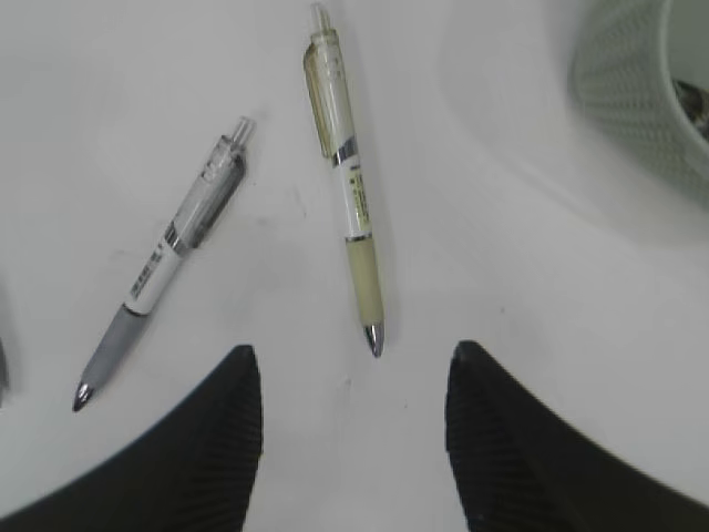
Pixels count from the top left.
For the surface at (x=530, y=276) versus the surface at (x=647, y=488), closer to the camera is the surface at (x=647, y=488).
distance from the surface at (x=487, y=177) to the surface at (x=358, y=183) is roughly 6 cm
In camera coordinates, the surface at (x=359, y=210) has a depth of 23 cm.
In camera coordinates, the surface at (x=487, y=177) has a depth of 24 cm.
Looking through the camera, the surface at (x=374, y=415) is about 25 cm away.
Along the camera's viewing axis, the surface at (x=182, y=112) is 23 cm out.
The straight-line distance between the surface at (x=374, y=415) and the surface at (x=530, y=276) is 10 cm.
